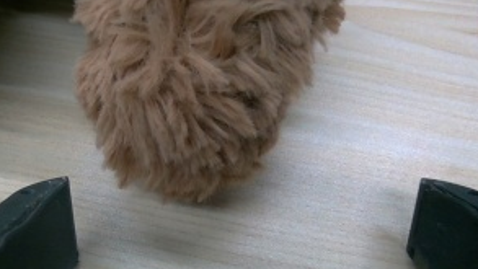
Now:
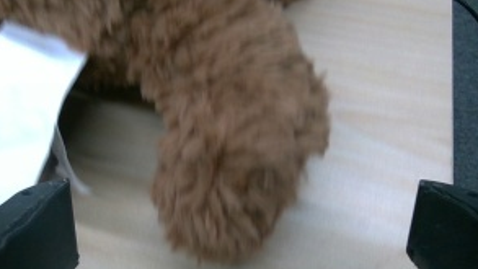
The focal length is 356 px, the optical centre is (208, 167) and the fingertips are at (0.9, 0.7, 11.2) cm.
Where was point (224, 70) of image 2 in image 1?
out of view
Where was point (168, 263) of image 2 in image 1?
[116, 202]
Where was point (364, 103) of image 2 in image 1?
out of view
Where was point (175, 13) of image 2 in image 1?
out of view
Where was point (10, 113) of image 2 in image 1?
out of view
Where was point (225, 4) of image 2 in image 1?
out of view
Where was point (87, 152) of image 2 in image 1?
out of view
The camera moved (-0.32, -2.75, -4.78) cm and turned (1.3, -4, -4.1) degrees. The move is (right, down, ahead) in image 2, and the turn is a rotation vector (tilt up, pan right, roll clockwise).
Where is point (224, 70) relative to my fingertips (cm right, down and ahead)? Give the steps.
Same point in image 1: out of view, so can't triangulate
Depth by eye ≈ 13.7 cm
Right of the camera = (x - centre x) × depth / focal length = (224 - 208) × 13.7 / 356 = 0.6 cm
Down from the camera = (y - centre y) × depth / focal length = (70 - 167) × 13.7 / 356 = -3.7 cm
From the fingertips = (right, down, depth) - fingertips = (0.6, -3.7, 13.7) - (0.9, 0.7, 11.2) = (-0.3, -4.4, 2.5) cm
Would closing now pinch that exact spot? no
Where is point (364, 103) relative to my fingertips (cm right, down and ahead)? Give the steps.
Same point in image 1: out of view, so can't triangulate
Depth by eye ≈ 18.8 cm
Right of the camera = (x - centre x) × depth / focal length = (364 - 208) × 18.8 / 356 = 8.2 cm
Down from the camera = (y - centre y) × depth / focal length = (103 - 167) × 18.8 / 356 = -3.4 cm
From the fingertips = (right, down, depth) - fingertips = (8.2, -3.4, 18.8) - (0.9, 0.7, 11.2) = (7.3, -4.1, 7.6) cm
Would closing now pinch that exact spot? no
